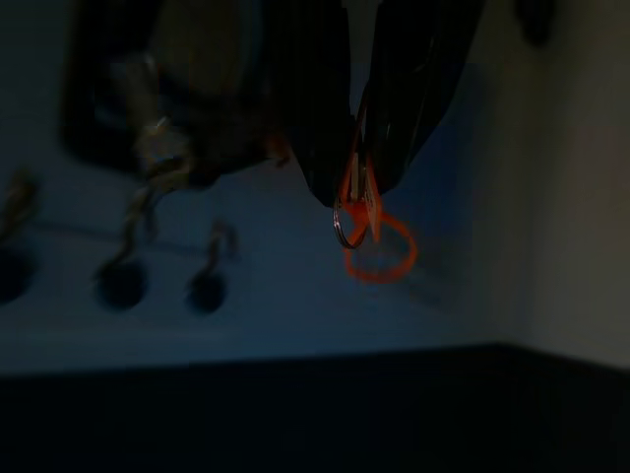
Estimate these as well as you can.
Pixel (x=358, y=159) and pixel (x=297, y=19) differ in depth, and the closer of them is pixel (x=297, y=19).
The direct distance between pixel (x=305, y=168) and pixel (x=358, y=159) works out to 1.2 cm.
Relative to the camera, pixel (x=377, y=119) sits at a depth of 7.8 cm.
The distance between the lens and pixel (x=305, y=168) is 8.9 cm.
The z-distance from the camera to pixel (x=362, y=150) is 8.7 cm.
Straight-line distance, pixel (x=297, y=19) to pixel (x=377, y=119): 2.3 cm.
